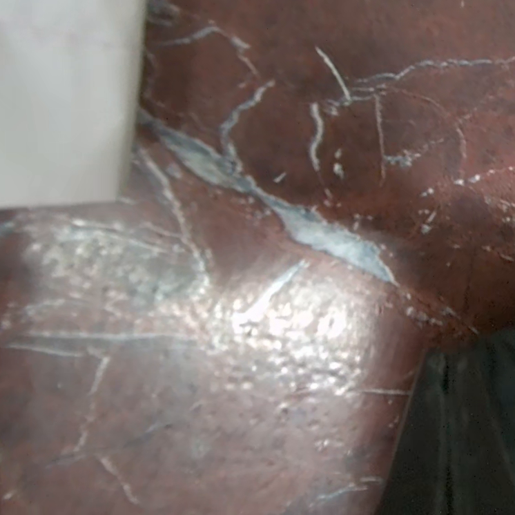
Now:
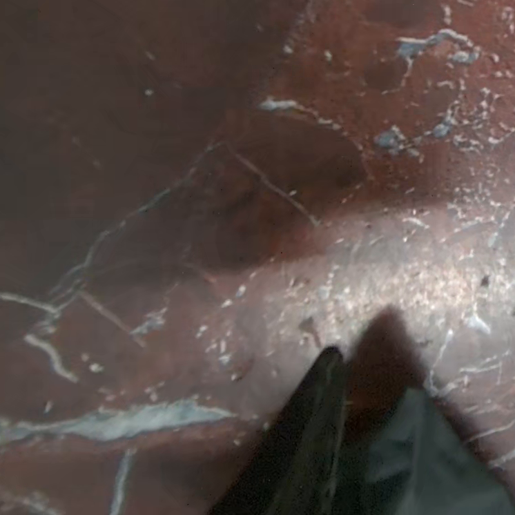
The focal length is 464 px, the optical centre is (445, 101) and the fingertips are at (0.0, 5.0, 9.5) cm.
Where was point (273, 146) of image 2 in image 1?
out of view
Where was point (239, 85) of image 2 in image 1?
out of view
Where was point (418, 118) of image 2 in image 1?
out of view
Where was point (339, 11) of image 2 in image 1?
out of view
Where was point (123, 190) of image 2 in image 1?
[462, 38]
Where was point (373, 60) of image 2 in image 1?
out of view
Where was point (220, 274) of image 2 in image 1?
[472, 154]
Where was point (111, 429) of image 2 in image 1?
[306, 232]
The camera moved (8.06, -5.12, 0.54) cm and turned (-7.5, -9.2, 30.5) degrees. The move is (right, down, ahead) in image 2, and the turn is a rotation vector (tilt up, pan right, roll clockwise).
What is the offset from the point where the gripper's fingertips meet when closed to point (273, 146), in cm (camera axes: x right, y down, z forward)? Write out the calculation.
Same point in image 1: out of view, so can't triangulate
Estimated depth ≈ 10.9 cm
Right of the camera = (x - centre x) · depth / focal length = (273 - 445) · 10.9 / 464 = -4.0 cm
Down from the camera = (y - centre y) · depth / focal length = (146 - 101) · 10.9 / 464 = 1.1 cm
From the fingertips = (right, down, depth) - fingertips = (-4.0, 1.1, 10.9) - (0.0, 5.0, 9.5) = (-4.0, -3.9, 1.4) cm
Between the fingers? no
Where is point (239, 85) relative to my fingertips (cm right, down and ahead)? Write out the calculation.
Same point in image 1: out of view, so can't triangulate
Estimated depth ≈ 10.4 cm
Right of the camera = (x - centre x) · depth / focal length = (239 - 445) · 10.4 / 464 = -4.6 cm
Down from the camera = (y - centre y) · depth / focal length = (85 - 101) · 10.4 / 464 = -0.4 cm
From the fingertips = (right, down, depth) - fingertips = (-4.6, -0.4, 10.4) - (0.0, 5.0, 9.5) = (-4.6, -5.4, 0.9) cm
Between the fingers? no
